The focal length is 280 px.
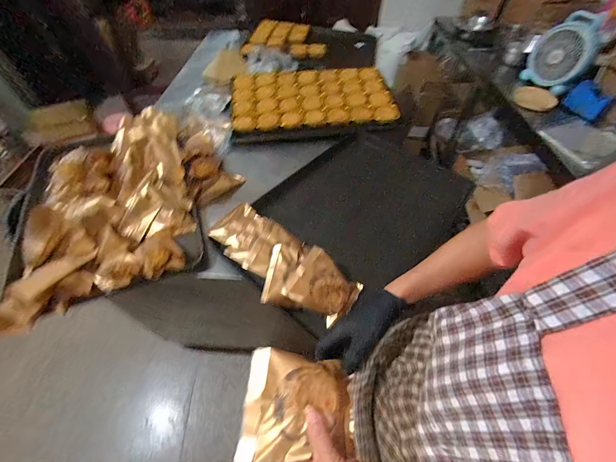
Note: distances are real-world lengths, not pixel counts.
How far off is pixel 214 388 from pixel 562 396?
1.322m

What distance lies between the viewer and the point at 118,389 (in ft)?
4.101

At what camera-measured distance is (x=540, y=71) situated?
1.135m

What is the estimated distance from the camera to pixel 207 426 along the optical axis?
1.112 metres

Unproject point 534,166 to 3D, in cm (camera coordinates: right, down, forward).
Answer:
(85.8, -24.3, 105.9)

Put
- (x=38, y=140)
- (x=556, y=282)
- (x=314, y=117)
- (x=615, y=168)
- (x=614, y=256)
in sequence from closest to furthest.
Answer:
(x=614, y=256) < (x=556, y=282) < (x=615, y=168) < (x=314, y=117) < (x=38, y=140)

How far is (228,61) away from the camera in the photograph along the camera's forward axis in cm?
128.5

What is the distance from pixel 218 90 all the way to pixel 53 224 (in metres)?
0.720

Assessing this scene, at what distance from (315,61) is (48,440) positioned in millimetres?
1932

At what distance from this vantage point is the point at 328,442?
1.012ft

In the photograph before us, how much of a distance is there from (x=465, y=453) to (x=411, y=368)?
0.485 feet

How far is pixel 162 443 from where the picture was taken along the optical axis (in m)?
1.084

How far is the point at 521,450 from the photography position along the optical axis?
0.611ft

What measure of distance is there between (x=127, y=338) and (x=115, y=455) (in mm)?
496

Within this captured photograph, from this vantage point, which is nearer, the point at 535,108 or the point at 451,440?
the point at 451,440

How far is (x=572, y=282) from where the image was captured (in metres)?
0.184

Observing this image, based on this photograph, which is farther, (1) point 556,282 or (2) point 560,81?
(2) point 560,81

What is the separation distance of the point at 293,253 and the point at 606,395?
0.465 metres

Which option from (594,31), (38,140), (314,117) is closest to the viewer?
(314,117)

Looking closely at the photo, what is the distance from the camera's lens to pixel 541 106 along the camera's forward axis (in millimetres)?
1113

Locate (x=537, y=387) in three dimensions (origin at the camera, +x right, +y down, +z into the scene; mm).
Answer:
(150, 102, 182)

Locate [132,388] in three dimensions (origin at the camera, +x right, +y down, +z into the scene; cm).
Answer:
(-79.7, 71.2, 126.8)
